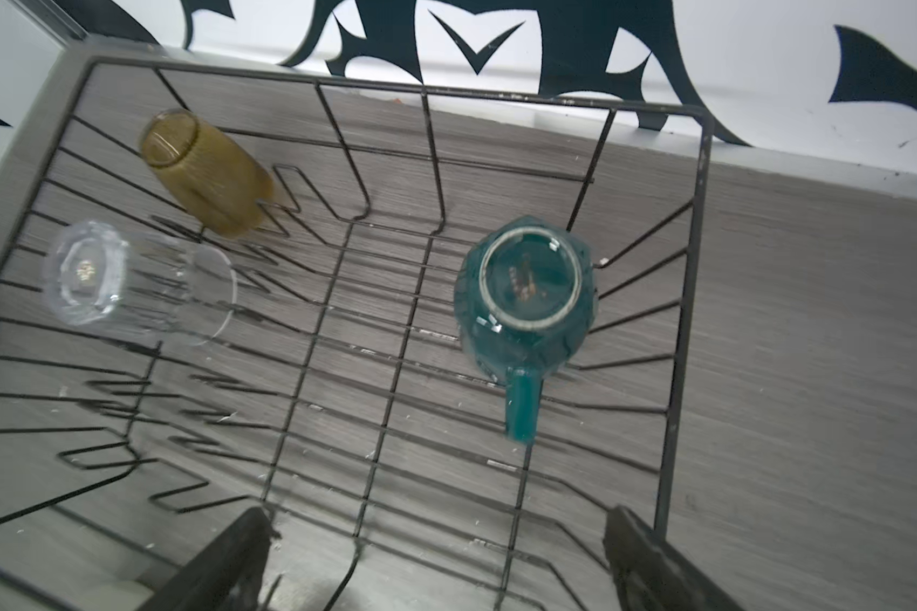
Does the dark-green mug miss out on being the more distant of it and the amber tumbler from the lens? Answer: yes
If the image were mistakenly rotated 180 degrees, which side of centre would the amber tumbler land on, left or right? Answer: right
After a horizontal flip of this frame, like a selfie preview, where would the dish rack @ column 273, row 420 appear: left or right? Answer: right
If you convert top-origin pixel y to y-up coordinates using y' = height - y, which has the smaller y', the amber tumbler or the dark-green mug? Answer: the dark-green mug
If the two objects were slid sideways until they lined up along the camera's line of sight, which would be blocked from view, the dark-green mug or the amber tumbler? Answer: the amber tumbler
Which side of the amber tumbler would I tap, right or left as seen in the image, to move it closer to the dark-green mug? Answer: left
